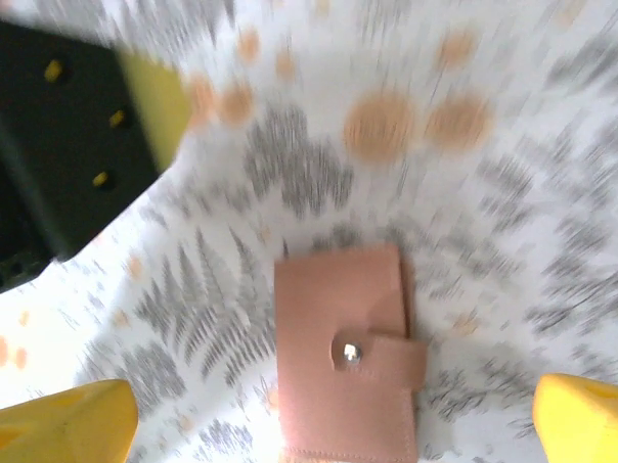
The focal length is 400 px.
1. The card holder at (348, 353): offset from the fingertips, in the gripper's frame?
right by 0.008 m; down by 0.060 m; forward by 0.086 m
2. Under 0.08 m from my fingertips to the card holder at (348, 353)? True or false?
false
